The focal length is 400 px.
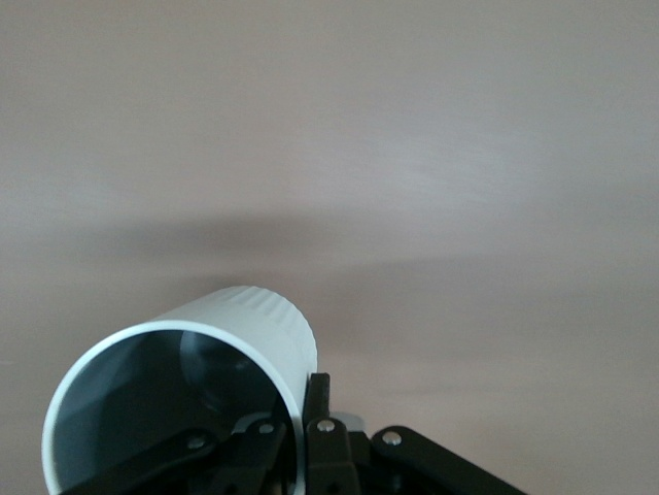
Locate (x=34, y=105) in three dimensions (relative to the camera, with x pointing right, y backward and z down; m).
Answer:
(-0.214, -0.284, -0.103)

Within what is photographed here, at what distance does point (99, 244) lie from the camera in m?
0.298

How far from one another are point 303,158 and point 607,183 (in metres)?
0.222

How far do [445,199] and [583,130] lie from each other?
10.9cm

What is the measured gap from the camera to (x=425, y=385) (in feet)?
1.017

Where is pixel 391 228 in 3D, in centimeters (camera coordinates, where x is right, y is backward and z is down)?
(4.4, -29.4, -1.5)

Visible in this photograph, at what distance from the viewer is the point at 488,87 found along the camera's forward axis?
279 mm

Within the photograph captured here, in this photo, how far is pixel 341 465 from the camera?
3.63 inches

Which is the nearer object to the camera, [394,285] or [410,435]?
[410,435]

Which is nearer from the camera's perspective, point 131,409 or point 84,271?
point 131,409

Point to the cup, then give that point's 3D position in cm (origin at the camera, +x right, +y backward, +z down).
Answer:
[221, 331], at (-3.6, -12.9, 2.7)

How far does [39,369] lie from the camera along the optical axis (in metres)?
0.312

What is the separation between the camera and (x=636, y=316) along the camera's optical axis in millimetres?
301

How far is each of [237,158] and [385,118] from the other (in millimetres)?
110

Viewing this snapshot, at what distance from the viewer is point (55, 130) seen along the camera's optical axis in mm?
287

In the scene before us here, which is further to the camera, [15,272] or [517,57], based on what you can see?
[15,272]

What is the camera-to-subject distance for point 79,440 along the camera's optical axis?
134 mm

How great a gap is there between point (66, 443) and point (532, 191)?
30.2 cm
